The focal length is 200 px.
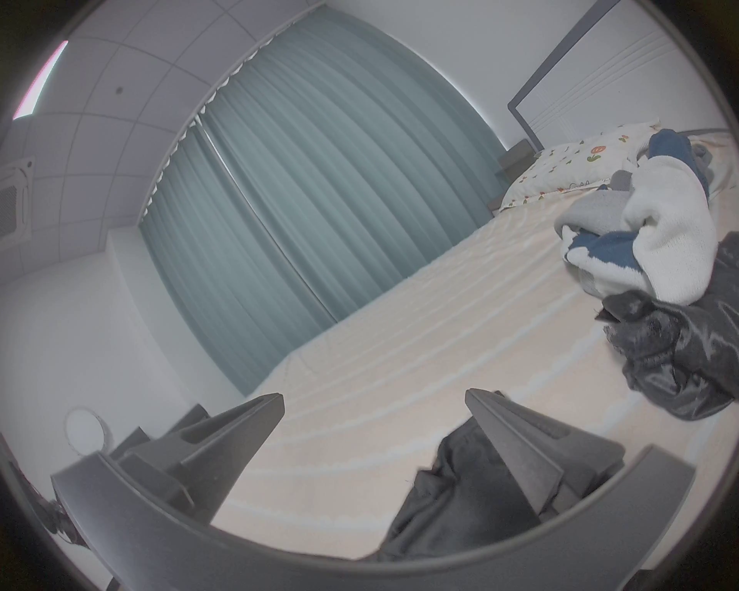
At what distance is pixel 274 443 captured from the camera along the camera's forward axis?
0.349m

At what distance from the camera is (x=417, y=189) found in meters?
1.169

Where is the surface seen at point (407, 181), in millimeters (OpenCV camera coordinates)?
(247, -737, 1162)

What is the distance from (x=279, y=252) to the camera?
1420 millimetres

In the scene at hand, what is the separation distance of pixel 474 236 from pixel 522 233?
36.5 cm

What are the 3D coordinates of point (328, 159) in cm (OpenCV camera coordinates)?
(-27.8, -92.9, 118.0)

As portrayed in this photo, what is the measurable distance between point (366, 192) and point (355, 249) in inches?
15.05

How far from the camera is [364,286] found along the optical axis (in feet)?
4.596

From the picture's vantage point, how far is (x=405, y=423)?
0.222 m

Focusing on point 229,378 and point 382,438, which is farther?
point 229,378

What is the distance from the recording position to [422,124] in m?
1.041

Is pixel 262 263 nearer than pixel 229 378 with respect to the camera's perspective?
Yes

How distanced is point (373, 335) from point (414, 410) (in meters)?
0.358

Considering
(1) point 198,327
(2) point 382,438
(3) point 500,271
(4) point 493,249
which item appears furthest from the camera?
(1) point 198,327

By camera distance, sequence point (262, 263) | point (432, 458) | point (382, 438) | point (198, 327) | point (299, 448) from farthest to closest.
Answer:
point (198, 327)
point (262, 263)
point (299, 448)
point (382, 438)
point (432, 458)

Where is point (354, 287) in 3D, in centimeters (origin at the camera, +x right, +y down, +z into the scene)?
(-10.1, -5.8, 141.4)

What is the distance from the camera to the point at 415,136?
3.512 feet

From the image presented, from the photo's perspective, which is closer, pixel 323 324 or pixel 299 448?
pixel 299 448

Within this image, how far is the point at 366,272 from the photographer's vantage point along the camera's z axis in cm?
137.0

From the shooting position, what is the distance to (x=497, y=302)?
31.1 cm

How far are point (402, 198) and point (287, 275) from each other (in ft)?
3.272

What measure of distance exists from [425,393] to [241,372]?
2.281 metres

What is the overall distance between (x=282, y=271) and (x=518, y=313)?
1.514m
